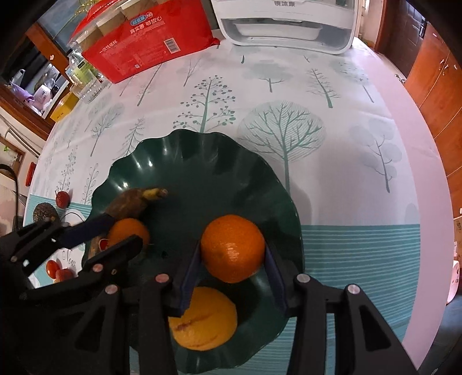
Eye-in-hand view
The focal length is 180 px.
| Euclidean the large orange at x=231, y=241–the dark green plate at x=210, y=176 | 0.08m |
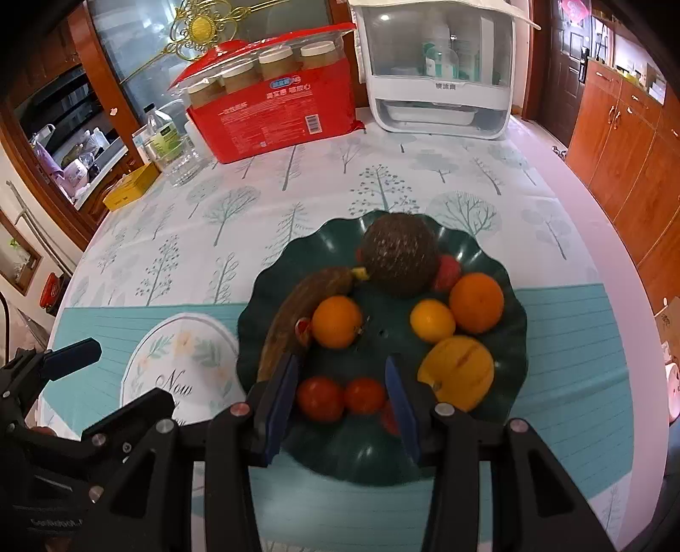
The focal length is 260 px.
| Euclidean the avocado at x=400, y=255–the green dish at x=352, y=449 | 0.14m |
